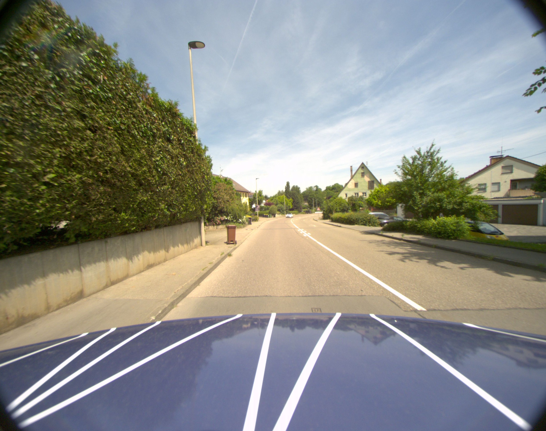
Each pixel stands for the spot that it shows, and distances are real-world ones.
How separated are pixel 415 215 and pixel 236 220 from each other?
15851 millimetres

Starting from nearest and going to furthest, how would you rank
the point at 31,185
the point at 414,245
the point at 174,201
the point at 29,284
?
the point at 31,185 → the point at 29,284 → the point at 174,201 → the point at 414,245

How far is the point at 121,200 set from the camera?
3680 mm

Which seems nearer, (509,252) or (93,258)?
(93,258)

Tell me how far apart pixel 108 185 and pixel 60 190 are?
28.0 inches

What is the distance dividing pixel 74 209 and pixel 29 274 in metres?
0.96

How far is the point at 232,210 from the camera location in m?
20.6

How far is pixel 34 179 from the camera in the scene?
2.36 meters

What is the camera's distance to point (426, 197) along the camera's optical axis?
9.61 m

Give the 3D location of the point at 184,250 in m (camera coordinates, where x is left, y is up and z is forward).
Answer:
(3.23, -1.20, 6.90)

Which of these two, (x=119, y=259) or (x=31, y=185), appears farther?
(x=119, y=259)

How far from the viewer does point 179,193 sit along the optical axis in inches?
226

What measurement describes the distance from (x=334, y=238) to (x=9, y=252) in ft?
33.9

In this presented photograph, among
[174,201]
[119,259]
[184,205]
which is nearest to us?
[119,259]

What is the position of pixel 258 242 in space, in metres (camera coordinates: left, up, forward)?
(0.95, -1.46, 11.45)

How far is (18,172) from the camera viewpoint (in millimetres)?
2207

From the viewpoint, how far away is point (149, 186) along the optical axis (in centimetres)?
441

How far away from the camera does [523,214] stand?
61.4 feet

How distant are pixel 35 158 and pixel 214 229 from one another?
1806 cm

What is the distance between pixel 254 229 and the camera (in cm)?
2049

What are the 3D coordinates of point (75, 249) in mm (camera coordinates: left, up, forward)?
(3407, -540, 3282)

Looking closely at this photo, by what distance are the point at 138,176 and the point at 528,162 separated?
49.7 meters

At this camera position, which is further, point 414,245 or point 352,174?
point 352,174
